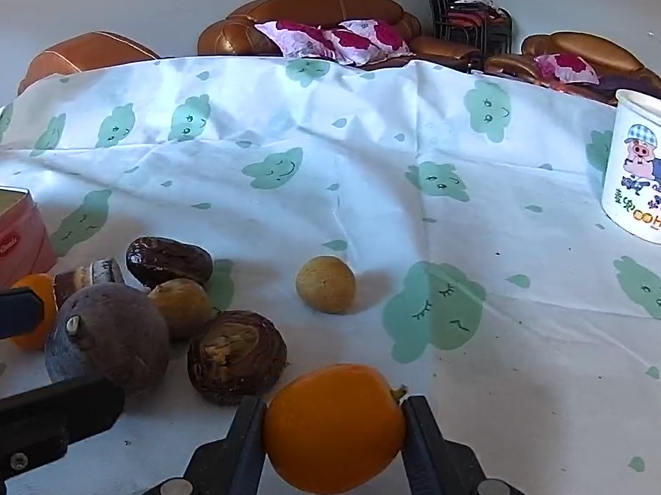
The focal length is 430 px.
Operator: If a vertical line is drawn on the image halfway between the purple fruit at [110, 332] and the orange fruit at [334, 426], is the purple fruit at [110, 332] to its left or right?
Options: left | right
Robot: left
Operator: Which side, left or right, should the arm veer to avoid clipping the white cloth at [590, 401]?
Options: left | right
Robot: left
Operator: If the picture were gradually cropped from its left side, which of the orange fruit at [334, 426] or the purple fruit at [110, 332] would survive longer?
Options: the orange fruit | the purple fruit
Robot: the orange fruit
